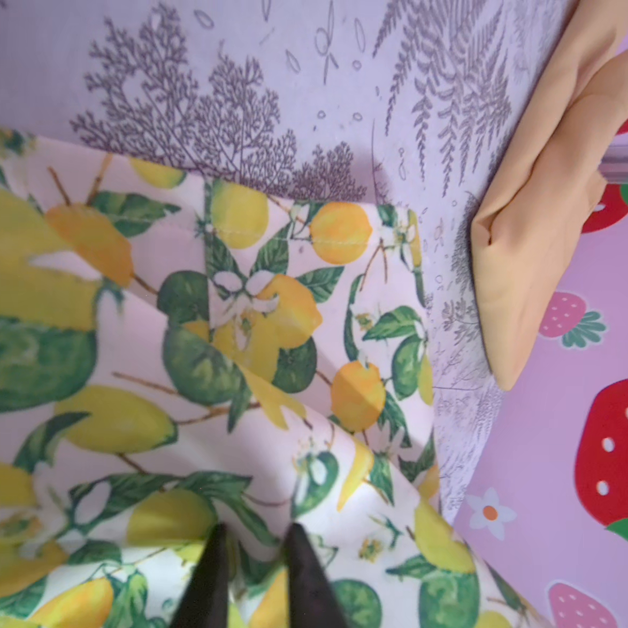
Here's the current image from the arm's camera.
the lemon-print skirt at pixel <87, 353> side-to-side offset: left: 3.4 cm
